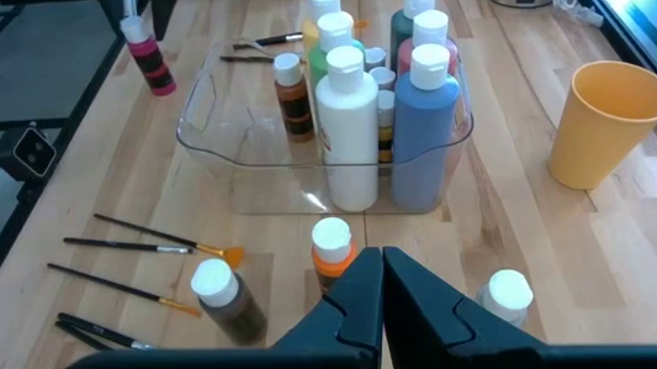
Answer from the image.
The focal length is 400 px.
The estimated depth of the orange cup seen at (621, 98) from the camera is 37.3 cm.
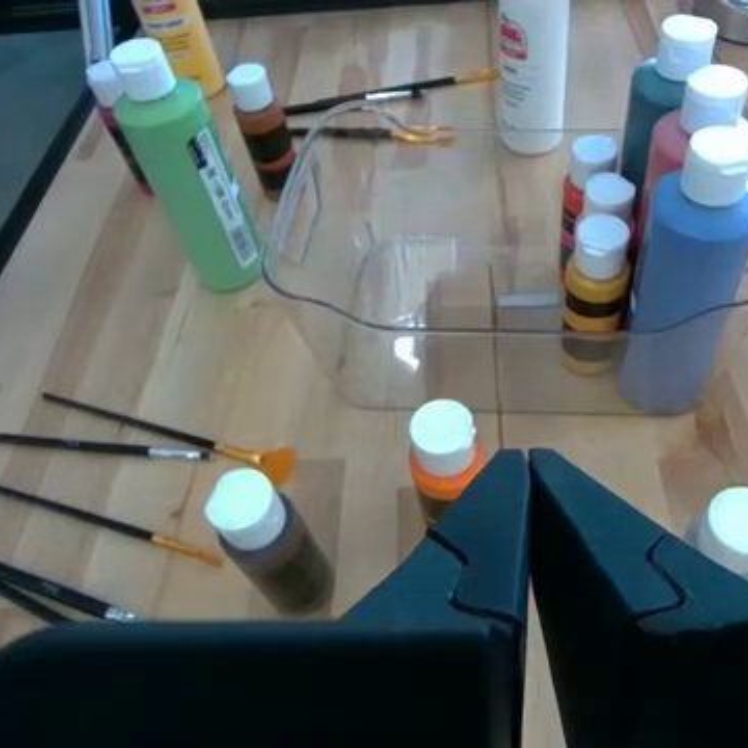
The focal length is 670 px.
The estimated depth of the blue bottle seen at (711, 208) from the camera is 28.0 cm.
